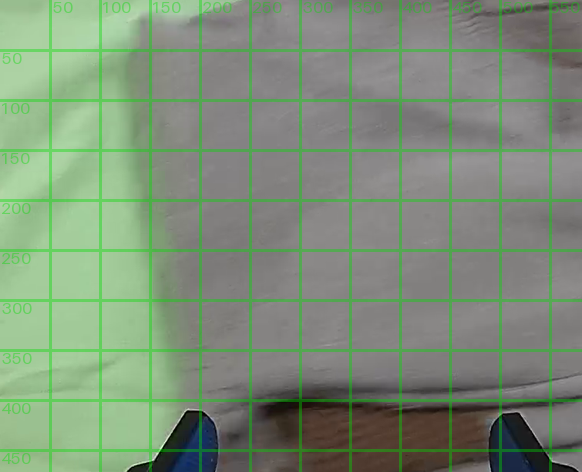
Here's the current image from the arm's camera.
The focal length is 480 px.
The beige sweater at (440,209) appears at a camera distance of 18.4 cm.
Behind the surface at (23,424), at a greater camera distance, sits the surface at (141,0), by 8.1 cm.
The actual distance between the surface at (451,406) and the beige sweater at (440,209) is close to 7.8 cm.
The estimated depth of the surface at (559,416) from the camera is 16.0 cm.
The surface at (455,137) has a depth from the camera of 20.8 cm.
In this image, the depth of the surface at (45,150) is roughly 19.8 cm.
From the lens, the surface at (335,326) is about 16.7 cm away.
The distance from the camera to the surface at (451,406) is 15.7 cm.
